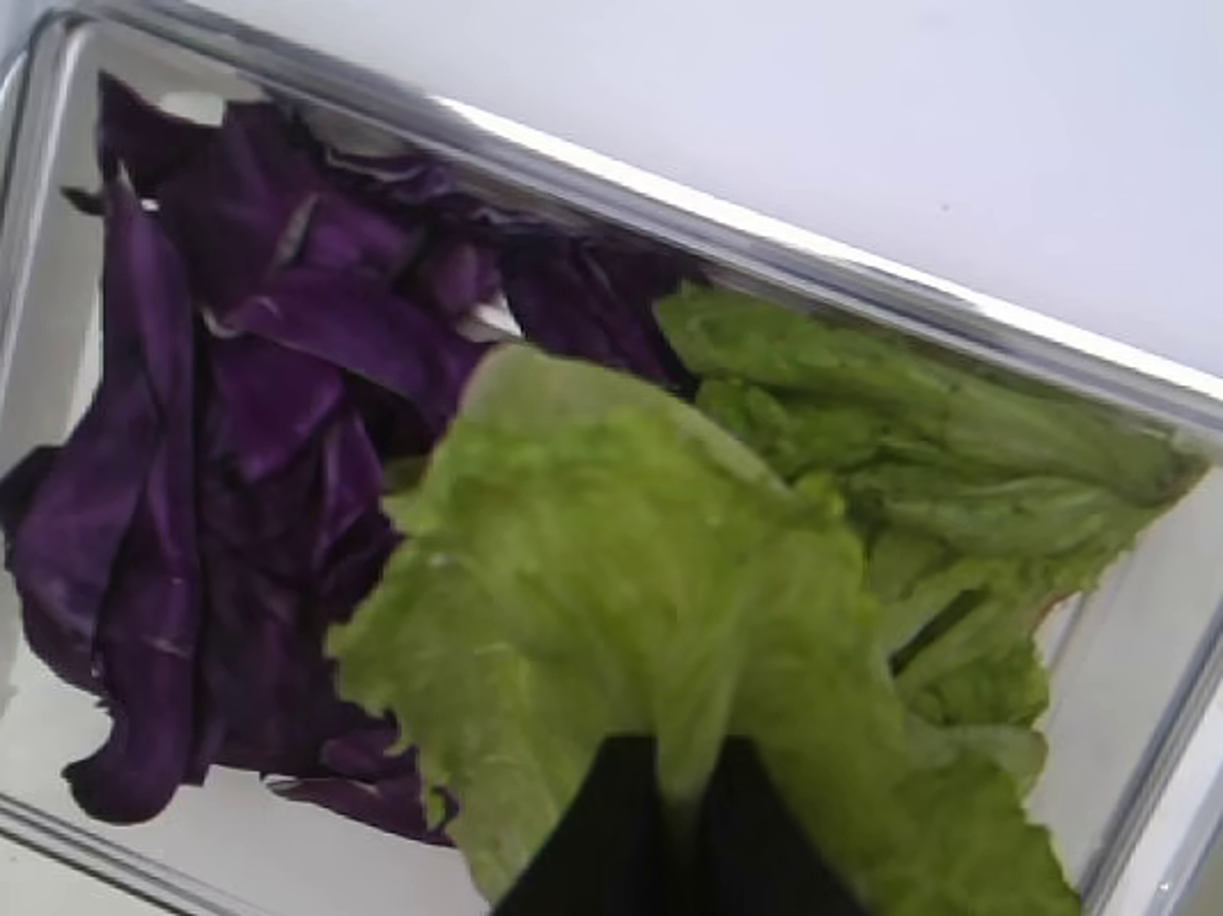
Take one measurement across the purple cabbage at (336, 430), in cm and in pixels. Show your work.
Actual size ≈ 11.8 cm
Edge pixels: (238, 768), (419, 151)
Apparent size = √((419 − 238)² + (768 − 151)²) = 643 px
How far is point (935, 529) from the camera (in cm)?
17.2
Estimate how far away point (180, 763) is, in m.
0.204
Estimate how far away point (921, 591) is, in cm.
18.4
